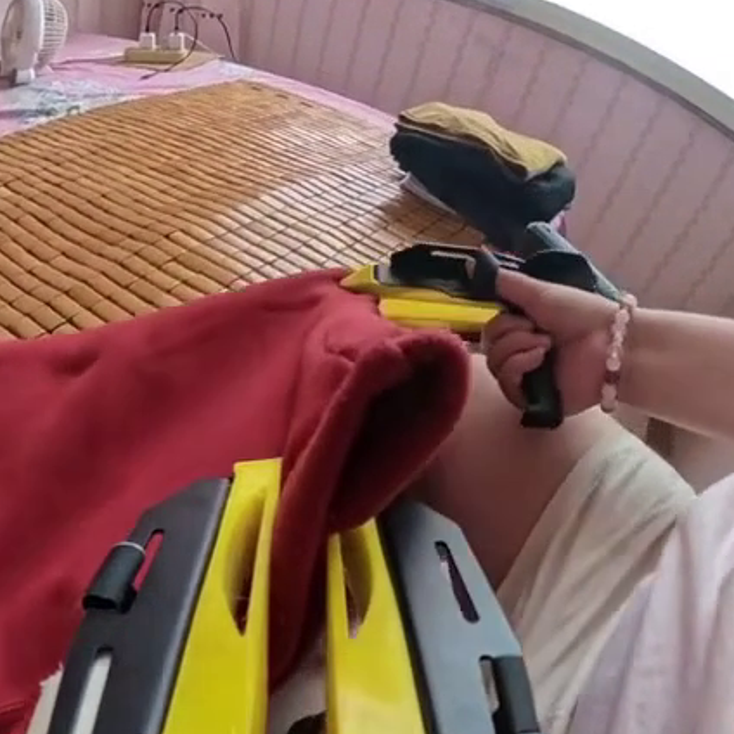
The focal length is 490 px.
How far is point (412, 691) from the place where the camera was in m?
0.063

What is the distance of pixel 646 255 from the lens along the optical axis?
1.631 metres

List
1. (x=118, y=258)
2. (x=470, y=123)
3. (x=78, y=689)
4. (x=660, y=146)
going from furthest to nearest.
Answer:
1. (x=660, y=146)
2. (x=470, y=123)
3. (x=118, y=258)
4. (x=78, y=689)

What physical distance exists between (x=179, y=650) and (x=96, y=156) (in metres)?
0.930

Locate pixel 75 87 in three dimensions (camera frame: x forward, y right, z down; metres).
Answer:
(1.056, -0.730, -0.784)

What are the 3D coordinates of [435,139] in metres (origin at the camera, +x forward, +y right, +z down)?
(0.785, 0.119, -0.381)

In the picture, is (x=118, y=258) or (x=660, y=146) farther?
(x=660, y=146)

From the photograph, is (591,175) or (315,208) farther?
(591,175)

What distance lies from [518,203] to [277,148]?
47.2 cm

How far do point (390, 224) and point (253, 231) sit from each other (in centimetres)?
22.9

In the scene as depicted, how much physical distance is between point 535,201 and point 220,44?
6.014 feet

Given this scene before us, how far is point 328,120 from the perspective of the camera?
3.763ft

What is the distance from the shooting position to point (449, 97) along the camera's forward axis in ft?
5.634

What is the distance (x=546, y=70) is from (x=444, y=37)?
0.384 metres

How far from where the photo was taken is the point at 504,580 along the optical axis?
12.33 inches

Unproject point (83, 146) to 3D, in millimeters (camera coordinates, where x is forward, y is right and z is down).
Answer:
(783, -508, -438)

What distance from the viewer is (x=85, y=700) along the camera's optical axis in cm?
5.2

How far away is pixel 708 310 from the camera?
62.35 inches

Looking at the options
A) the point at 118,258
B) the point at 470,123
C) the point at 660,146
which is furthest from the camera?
the point at 660,146

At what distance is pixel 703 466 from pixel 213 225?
1555mm

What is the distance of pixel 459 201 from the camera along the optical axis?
842 millimetres

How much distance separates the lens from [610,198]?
1608 mm

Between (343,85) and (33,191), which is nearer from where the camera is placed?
(33,191)
